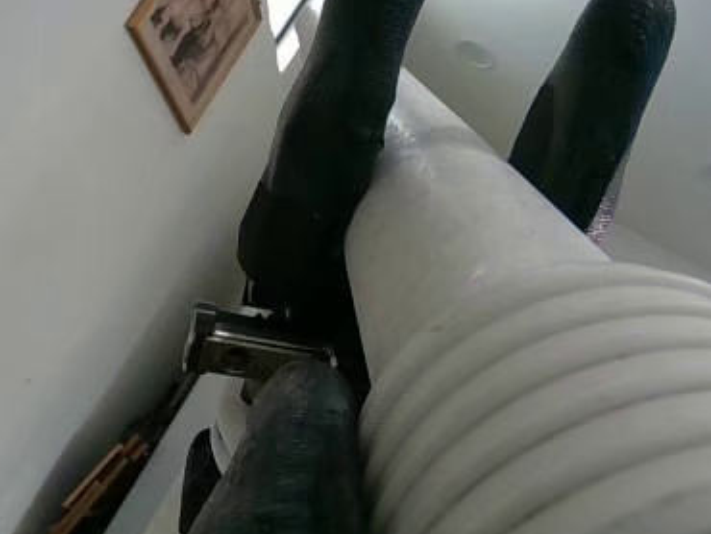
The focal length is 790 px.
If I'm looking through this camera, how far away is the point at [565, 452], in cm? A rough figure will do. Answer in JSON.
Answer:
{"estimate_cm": 8}
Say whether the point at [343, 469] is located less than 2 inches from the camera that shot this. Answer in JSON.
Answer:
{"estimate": false}
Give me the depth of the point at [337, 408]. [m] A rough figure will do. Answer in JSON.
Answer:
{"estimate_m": 0.08}
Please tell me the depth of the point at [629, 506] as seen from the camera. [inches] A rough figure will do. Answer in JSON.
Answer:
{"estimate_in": 3}
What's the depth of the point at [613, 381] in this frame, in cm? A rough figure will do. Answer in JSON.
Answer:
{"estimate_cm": 8}
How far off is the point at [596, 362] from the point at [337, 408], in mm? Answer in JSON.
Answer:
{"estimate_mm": 27}
